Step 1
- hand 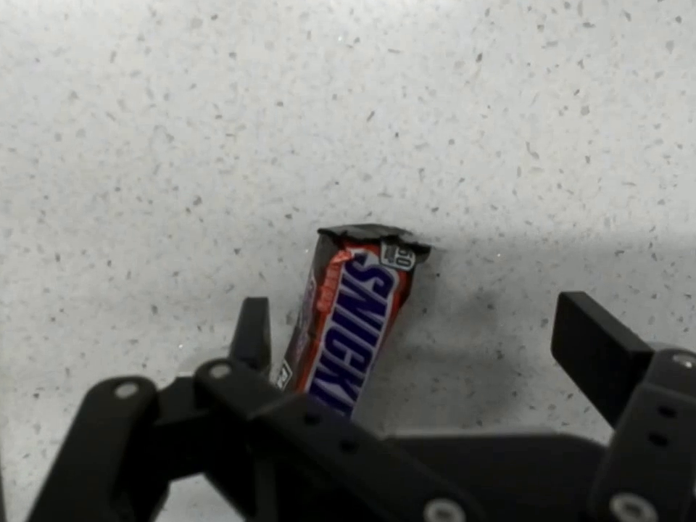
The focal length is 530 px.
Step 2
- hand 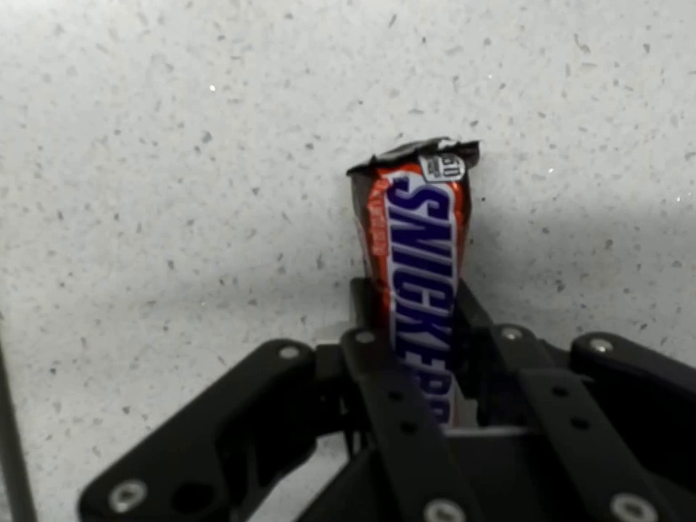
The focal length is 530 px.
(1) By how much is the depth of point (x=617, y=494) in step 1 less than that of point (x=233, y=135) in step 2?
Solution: 8.4 centimetres.
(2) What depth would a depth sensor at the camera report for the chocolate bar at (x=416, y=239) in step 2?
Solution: About 14.4 centimetres.
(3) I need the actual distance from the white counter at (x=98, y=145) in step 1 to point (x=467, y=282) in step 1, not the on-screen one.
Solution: About 13.5 centimetres.
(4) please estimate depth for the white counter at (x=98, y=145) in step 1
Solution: About 16.7 centimetres.
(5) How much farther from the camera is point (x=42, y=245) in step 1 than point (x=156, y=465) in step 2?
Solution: 8.8 centimetres.
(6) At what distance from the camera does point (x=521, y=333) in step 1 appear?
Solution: About 20.4 centimetres.
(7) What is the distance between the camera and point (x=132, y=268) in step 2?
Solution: About 16.4 centimetres.
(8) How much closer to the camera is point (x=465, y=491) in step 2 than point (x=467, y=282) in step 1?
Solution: 12.2 centimetres.
